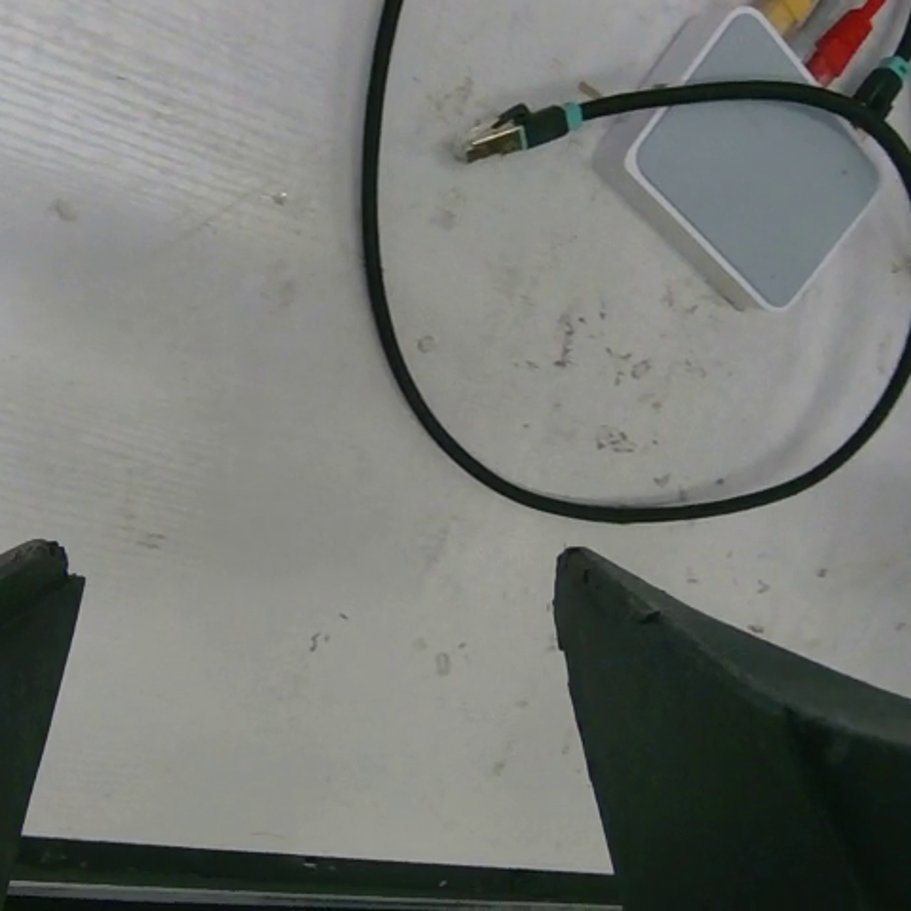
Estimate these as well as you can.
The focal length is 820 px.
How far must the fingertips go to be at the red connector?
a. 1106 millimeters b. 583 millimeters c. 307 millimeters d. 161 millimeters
c
